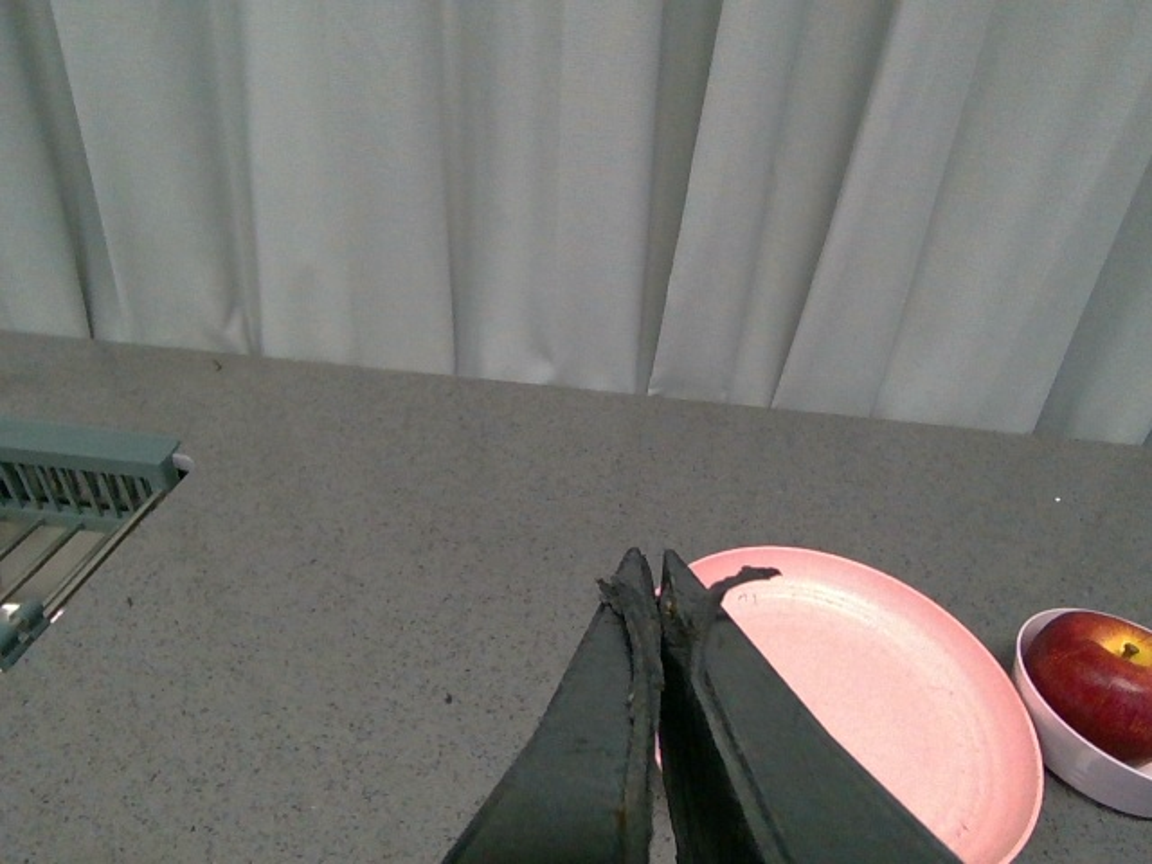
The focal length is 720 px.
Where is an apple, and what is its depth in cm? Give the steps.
Pixel: (1089, 657)
Endpoints: (1088, 612), (1088, 738)
Size in pixels = 738 − 612 = 126 px
Real size ≈ 7.2 cm
Depth = focal length × real size ÷ size in pixels = 720 × 7.2 ÷ 126 = 41.1 cm
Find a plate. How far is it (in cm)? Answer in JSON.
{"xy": [906, 688], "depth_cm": 43.7}
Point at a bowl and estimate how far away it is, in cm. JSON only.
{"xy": [1122, 787], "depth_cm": 37.5}
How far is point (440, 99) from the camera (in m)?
0.614
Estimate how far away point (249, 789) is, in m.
0.369
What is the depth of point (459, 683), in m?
0.430
